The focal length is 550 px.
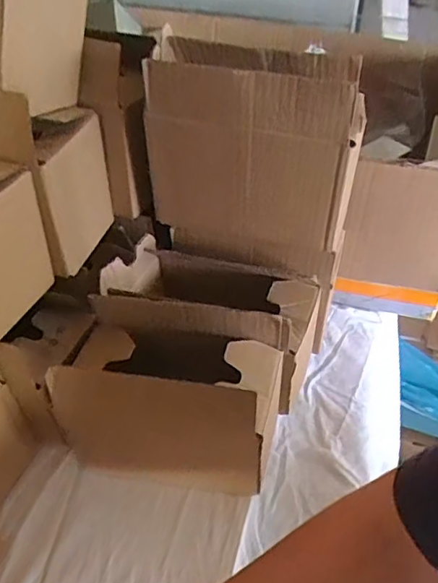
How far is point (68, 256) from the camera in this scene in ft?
1.574

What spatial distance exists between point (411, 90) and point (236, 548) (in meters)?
0.662

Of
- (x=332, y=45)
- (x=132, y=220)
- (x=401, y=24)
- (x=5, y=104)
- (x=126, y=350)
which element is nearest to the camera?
(x=5, y=104)

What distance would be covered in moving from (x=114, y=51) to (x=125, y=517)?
0.408 meters

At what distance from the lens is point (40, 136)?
0.451 m

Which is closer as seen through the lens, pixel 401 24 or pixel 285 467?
pixel 285 467

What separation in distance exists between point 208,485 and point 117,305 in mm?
192

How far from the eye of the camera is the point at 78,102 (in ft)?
1.588

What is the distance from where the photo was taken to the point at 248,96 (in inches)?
16.63

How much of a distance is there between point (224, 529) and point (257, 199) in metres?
0.305

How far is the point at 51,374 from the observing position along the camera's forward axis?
429mm

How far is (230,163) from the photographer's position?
1.576 ft

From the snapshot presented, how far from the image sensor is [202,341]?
499 mm

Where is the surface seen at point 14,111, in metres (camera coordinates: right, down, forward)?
(-0.147, -0.130, 0.405)

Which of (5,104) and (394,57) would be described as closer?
(5,104)

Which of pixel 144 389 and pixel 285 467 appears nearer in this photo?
pixel 144 389

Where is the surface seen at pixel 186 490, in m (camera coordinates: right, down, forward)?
(-0.031, 0.190, 0.517)

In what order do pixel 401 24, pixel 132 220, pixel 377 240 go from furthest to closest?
pixel 401 24
pixel 377 240
pixel 132 220

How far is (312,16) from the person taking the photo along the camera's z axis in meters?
1.180

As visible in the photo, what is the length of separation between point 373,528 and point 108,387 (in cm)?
21.8

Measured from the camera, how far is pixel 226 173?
49.0 cm

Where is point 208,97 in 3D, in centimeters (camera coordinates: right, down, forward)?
(-0.8, -15.1, 43.4)

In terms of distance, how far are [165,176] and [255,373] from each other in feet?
0.651
